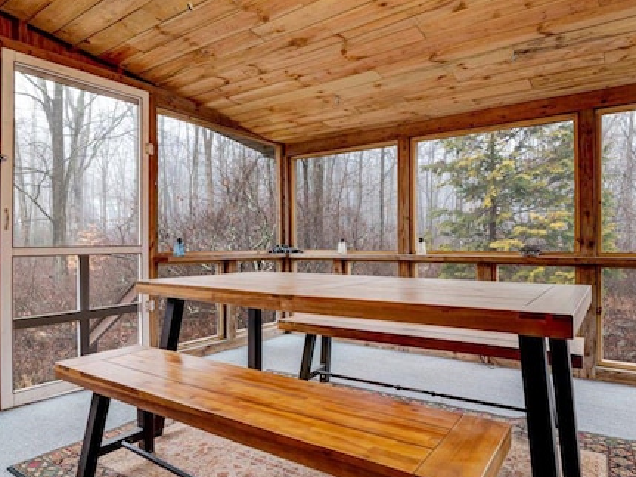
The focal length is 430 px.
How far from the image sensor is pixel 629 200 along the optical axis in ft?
11.0

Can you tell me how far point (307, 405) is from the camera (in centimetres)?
146

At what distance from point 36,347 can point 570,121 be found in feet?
14.7

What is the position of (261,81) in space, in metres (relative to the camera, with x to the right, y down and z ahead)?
(-0.46, -1.27, 3.52)

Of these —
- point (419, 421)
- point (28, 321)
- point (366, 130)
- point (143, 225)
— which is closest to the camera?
point (419, 421)

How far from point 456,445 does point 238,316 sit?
3577mm

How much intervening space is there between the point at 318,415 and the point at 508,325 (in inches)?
26.1

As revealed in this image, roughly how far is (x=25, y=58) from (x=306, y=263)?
3185mm

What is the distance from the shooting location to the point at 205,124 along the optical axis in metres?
4.23

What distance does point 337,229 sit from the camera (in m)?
4.90

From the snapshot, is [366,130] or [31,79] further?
[366,130]

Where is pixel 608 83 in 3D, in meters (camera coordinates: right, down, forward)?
(2.21, -1.17, 3.26)

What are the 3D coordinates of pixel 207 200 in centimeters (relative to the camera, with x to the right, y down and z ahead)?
(-110, -38, 426)

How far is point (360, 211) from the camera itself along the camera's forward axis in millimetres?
4747

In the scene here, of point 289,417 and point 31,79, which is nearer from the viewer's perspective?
point 289,417

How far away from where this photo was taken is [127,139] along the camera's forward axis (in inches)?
137

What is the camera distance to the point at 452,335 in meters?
2.49

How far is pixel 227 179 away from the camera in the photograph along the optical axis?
4477 millimetres

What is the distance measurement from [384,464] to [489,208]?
10.9ft

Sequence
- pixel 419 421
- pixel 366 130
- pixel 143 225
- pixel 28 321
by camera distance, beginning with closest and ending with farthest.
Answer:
pixel 419 421 < pixel 28 321 < pixel 143 225 < pixel 366 130

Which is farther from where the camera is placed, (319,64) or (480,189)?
(480,189)

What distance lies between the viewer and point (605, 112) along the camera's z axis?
134 inches

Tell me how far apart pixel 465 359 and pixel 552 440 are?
105 inches
